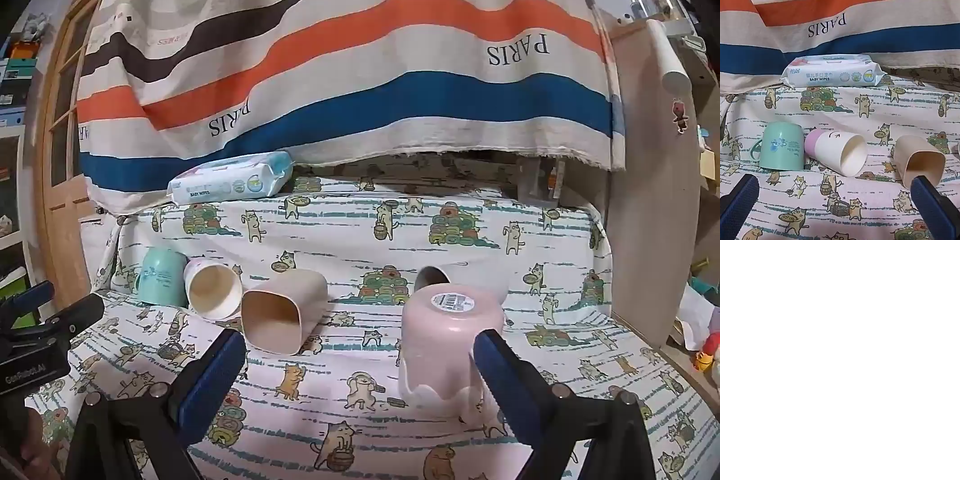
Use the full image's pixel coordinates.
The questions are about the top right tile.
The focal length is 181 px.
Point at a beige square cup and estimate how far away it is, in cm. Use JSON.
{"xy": [921, 160], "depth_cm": 29.5}
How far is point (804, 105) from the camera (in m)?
0.37
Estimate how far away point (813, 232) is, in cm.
19.5
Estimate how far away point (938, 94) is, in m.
0.37
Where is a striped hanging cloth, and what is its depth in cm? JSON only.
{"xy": [849, 1], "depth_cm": 37.7}
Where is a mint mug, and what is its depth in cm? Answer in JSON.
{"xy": [782, 147], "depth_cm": 31.6}
